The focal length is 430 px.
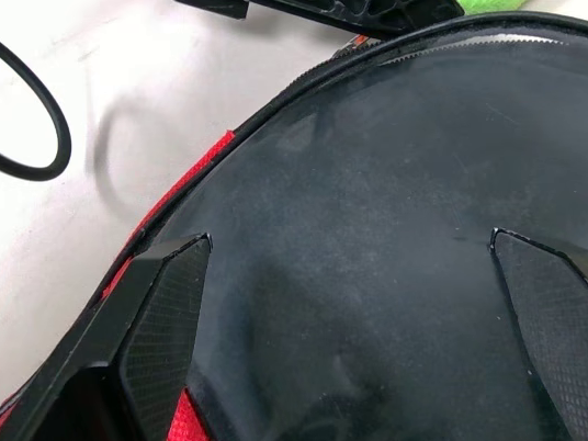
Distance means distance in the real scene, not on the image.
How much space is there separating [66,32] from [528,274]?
0.264 meters

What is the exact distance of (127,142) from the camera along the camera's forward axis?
187mm

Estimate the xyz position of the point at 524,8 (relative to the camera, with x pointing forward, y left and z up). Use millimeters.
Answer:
(161, -90, 83)

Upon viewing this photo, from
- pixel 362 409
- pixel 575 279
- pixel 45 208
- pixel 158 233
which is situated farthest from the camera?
pixel 45 208

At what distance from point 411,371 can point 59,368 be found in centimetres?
7.1

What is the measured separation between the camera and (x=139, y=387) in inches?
2.59

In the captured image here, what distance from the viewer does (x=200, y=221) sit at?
12.5 centimetres

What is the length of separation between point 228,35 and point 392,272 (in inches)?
5.90

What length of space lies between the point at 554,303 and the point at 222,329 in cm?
7.4

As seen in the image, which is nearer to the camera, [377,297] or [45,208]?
[377,297]

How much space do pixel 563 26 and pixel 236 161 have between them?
11.2cm

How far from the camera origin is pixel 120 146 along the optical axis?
0.186 meters

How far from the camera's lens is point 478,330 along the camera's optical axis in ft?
0.320

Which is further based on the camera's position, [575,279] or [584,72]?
[584,72]

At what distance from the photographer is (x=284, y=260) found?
0.380 ft

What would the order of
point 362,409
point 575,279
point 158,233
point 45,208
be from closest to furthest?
point 575,279
point 362,409
point 158,233
point 45,208

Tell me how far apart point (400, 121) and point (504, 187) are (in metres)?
0.035

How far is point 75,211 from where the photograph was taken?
0.173 meters

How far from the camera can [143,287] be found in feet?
0.235

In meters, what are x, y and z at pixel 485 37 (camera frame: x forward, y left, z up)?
(0.135, -0.062, 0.059)

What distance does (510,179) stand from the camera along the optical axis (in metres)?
0.114

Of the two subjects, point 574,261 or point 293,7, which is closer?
point 574,261

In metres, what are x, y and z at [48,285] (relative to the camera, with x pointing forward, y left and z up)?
(0.158, 0.089, -0.024)
